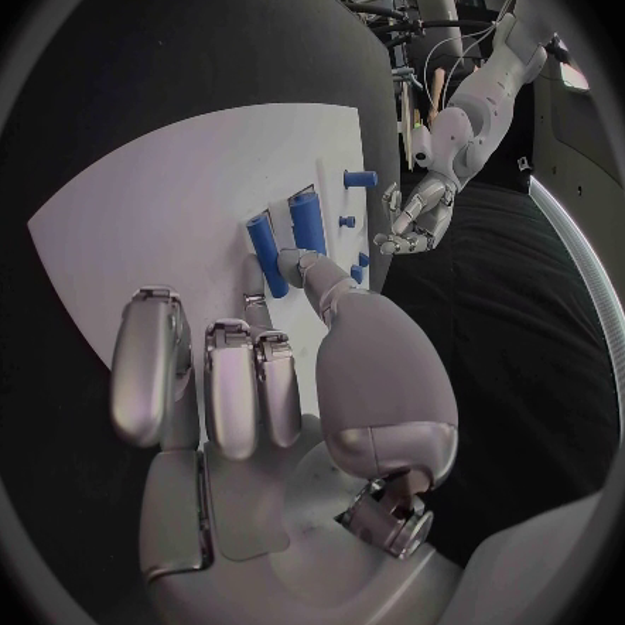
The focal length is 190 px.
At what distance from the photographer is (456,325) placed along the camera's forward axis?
0.752 meters

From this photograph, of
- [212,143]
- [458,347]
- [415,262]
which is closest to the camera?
[212,143]

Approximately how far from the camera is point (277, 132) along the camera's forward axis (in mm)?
134

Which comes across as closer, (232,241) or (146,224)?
(146,224)

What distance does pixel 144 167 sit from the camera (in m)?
0.065

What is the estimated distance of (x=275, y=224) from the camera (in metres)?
0.140

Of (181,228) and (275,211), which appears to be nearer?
(181,228)

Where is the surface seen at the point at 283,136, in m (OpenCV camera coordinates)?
(-0.024, -0.126, 0.141)

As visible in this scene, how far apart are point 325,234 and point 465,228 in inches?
61.09

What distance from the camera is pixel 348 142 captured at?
23.8 cm

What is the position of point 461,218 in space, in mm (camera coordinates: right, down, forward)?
(1238, -605, 1224)

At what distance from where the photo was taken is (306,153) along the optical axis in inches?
6.62

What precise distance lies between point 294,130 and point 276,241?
0.311 ft

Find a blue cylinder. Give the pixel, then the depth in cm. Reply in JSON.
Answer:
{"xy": [262, 252], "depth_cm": 12.5}

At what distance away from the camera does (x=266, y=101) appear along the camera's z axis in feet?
0.388

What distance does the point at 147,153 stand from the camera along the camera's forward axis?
64mm

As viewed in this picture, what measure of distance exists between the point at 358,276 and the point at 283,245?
0.173m

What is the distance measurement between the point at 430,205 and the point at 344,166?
16.5cm
